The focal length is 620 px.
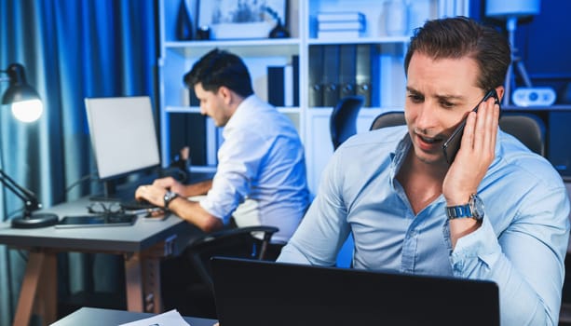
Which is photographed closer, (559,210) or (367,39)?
(559,210)

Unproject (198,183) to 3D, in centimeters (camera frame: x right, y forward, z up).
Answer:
(-41, 288, -10)

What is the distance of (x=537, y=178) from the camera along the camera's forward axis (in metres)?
1.28

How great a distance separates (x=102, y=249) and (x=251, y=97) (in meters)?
0.97

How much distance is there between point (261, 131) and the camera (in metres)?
2.54

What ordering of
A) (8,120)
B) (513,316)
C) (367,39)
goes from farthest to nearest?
(367,39) → (8,120) → (513,316)

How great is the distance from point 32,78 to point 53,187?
500mm

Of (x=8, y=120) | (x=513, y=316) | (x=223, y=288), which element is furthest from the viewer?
(x=8, y=120)

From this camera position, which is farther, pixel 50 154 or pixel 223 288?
pixel 50 154

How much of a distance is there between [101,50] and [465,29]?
2.36 meters

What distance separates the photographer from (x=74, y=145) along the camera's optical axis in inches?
116

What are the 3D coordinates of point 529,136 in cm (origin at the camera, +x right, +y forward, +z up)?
(66, 167, 7)

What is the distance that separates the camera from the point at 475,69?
1265 mm

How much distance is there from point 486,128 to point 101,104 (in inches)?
71.8

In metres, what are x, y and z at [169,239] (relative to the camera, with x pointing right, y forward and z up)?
(-0.44, 2.33, -0.29)

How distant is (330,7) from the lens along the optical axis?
12.4ft

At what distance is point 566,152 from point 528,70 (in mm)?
789

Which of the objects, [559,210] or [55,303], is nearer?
[559,210]

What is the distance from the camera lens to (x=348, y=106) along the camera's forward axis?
2670 mm

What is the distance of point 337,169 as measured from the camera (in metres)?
1.52

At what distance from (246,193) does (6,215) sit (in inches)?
39.9

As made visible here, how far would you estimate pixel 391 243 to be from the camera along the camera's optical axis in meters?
1.46

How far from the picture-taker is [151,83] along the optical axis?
12.2 ft
